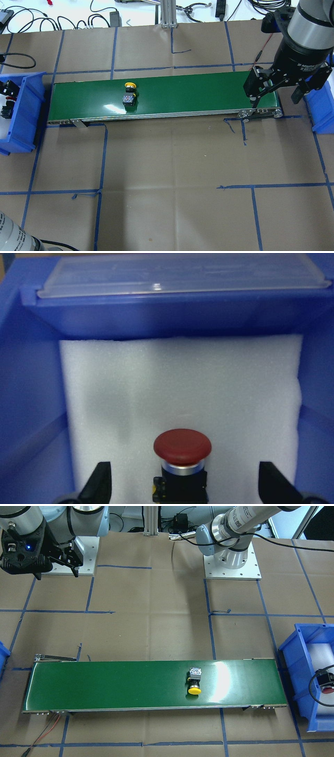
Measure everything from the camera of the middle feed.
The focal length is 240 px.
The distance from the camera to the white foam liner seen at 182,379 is 6.9 inches.
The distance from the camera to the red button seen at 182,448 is 6.1 inches.
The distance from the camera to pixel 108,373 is 6.8 inches.
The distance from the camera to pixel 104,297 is 5.1 inches.
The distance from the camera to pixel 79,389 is 6.8 inches.
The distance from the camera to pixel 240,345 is 6.7 inches.
